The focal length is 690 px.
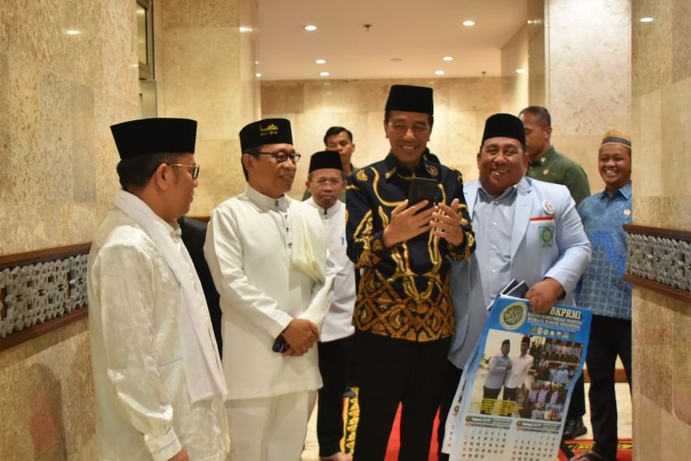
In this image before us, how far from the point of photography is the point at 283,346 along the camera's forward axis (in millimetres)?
2828

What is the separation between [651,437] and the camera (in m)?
2.76

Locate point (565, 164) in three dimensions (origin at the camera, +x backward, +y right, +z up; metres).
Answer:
(-4.57, 1.46, 0.44)

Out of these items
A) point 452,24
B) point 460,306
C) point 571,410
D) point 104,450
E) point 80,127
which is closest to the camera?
point 104,450

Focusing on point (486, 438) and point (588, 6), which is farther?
point (588, 6)

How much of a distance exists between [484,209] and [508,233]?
0.50ft

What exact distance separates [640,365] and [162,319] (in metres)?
2.03

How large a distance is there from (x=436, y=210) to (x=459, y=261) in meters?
0.36

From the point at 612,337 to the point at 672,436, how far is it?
1.20m

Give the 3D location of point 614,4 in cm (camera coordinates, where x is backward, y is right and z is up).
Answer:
(-651, 255, 214)

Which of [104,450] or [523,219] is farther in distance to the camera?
[523,219]

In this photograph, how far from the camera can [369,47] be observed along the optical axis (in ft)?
34.4

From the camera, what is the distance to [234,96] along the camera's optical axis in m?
6.21

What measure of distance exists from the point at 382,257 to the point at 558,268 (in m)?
0.76

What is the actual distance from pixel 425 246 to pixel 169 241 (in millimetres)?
1087

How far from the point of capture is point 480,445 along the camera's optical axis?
2.67 m

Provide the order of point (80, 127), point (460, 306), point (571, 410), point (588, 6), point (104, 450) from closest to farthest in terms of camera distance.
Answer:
point (104, 450) < point (80, 127) < point (460, 306) < point (571, 410) < point (588, 6)

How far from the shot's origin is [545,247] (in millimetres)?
2873

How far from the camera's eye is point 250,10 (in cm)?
695

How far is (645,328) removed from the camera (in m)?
2.80

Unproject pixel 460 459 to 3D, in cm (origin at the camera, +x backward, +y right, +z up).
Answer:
(-265, 44, -88)

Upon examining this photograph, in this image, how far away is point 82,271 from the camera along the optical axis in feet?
7.43

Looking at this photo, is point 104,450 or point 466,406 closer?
point 104,450
